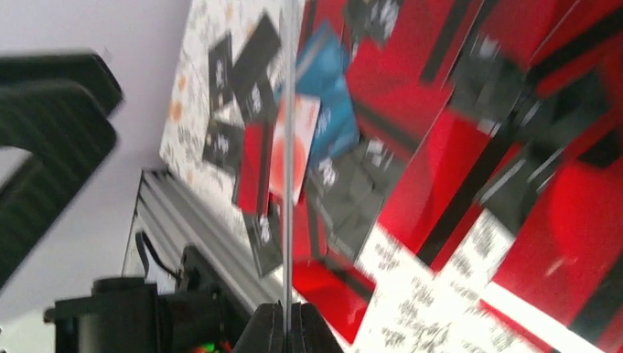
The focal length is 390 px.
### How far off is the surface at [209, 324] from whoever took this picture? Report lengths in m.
0.362 metres or so.

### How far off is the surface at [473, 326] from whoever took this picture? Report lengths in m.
0.217 metres or so.

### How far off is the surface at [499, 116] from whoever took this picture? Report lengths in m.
0.213 metres or so.

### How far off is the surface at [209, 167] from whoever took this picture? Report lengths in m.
0.453 metres or so.

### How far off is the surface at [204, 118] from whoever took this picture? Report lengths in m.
0.469 metres or so.

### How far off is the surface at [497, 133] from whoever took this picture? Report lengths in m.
0.213 metres or so.

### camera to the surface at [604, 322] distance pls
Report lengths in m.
That's 0.174 metres.

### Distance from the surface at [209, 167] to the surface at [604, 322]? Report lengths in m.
0.378 metres

